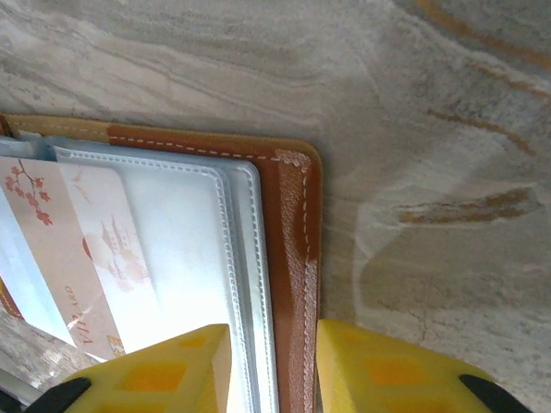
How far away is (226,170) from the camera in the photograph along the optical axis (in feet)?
0.27

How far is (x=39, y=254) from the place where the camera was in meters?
0.13

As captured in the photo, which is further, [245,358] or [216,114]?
[245,358]

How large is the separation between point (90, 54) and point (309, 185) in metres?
0.06

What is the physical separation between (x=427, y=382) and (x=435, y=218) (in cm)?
3.0

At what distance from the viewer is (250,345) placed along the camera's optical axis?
10.8 cm

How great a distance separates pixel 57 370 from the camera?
212mm

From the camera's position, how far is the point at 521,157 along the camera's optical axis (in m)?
0.06

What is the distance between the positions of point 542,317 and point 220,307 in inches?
3.00

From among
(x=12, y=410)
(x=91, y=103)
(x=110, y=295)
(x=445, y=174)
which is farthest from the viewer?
(x=12, y=410)

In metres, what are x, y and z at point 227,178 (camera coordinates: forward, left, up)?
(0.084, 0.011, 0.006)

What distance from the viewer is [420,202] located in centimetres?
7.2

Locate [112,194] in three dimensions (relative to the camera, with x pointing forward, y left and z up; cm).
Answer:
(10.1, 4.6, 0.3)

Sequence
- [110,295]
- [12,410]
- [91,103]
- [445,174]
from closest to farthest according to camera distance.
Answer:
1. [445,174]
2. [91,103]
3. [110,295]
4. [12,410]

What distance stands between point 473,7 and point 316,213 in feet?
0.15

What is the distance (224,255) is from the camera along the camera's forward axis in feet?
0.31

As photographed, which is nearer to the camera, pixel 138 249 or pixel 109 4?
pixel 109 4

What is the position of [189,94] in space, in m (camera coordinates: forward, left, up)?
(0.083, 0.020, 0.026)

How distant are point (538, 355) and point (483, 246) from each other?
1.15 inches

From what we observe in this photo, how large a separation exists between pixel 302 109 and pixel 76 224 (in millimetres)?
84

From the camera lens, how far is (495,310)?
7.7 cm

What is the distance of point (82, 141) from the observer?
102 mm

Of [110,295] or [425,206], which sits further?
[110,295]
